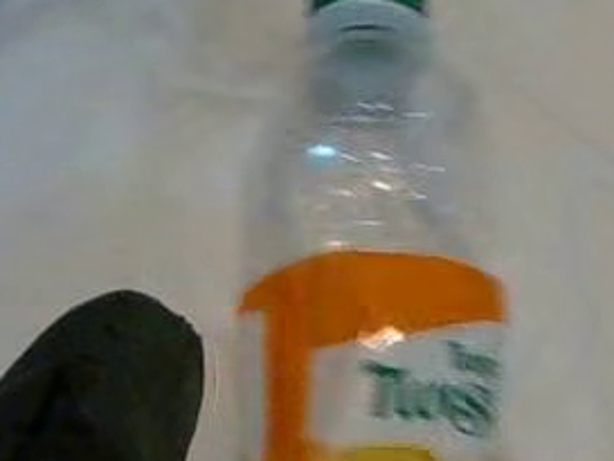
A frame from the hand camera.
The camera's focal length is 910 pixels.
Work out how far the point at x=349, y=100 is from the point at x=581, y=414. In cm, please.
~10.0cm
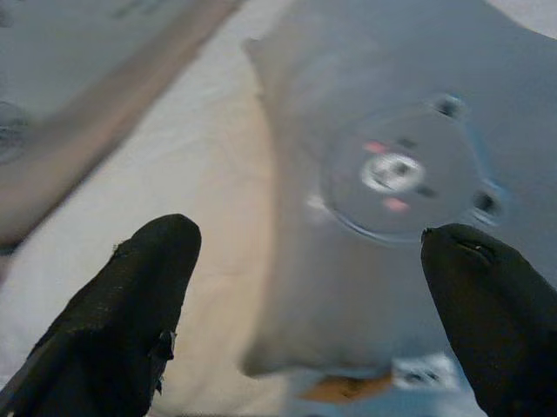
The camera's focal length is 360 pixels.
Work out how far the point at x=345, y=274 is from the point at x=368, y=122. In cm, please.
~9.0cm
